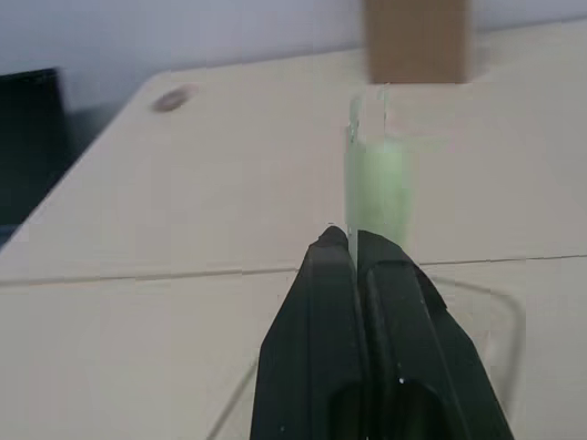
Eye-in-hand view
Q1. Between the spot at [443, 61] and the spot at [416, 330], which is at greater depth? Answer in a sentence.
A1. The spot at [443, 61], it's more distant.

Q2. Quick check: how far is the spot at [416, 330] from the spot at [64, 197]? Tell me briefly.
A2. 45.1 centimetres or so.

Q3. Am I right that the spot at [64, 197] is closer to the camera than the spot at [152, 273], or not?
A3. No

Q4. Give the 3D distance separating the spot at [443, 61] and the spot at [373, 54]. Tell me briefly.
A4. Around 7.3 centimetres, point to point.

